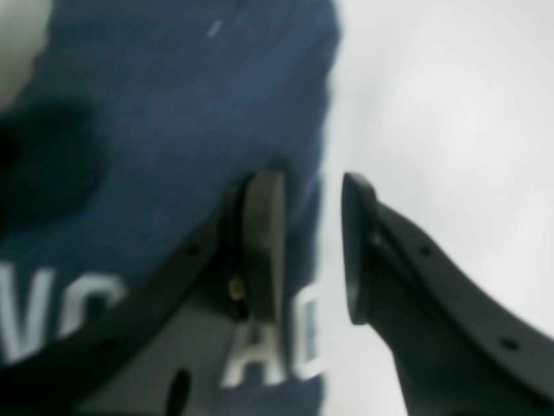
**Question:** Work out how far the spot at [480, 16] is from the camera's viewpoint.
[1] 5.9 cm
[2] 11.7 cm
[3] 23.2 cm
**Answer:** 3

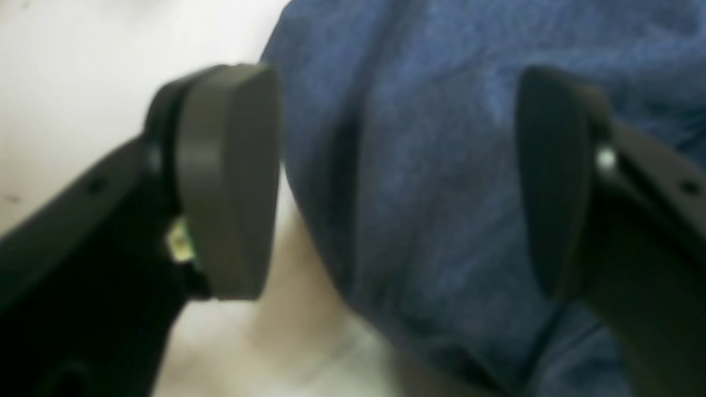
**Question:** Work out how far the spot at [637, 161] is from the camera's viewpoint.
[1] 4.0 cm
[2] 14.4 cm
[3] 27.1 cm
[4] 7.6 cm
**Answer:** 4

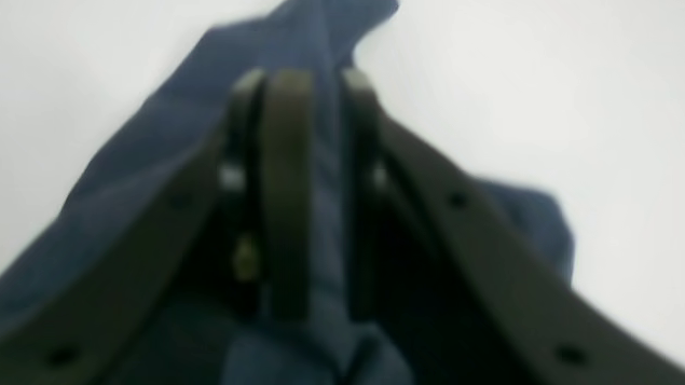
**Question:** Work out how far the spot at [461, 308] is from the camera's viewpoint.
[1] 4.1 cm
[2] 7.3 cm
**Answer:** 2

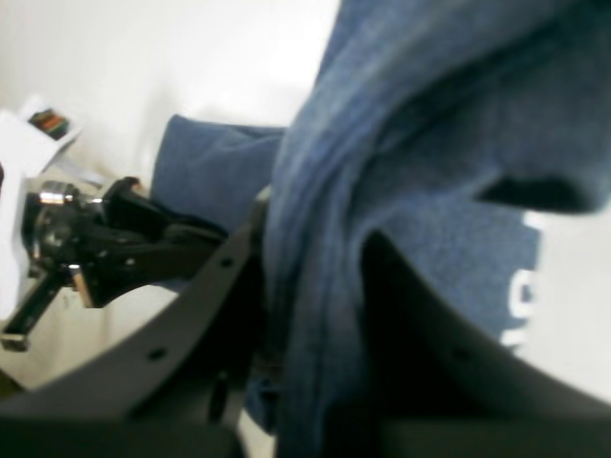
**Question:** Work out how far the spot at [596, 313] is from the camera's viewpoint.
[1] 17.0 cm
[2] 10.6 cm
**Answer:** 1

